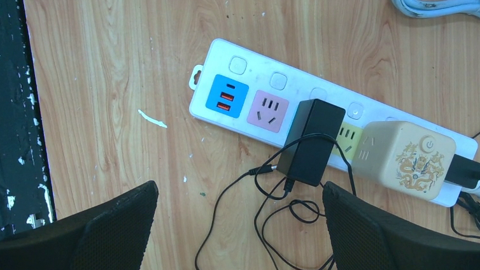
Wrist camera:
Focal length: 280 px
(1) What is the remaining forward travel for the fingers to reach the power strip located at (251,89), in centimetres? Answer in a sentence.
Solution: Measured along the approach axis, the fingertips are short of the power strip located at (251,89) by 13.5 cm.
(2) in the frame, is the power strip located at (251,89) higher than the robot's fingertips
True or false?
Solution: True.
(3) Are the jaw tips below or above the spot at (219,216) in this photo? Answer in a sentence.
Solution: The jaw tips appear above the spot at (219,216) in the photo.
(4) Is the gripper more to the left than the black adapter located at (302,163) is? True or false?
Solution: True
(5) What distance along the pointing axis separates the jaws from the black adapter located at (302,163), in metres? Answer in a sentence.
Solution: To be level with the black adapter located at (302,163), the gripper must still advance 0.059 m.
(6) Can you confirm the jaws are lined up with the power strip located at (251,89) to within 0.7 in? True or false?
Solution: False
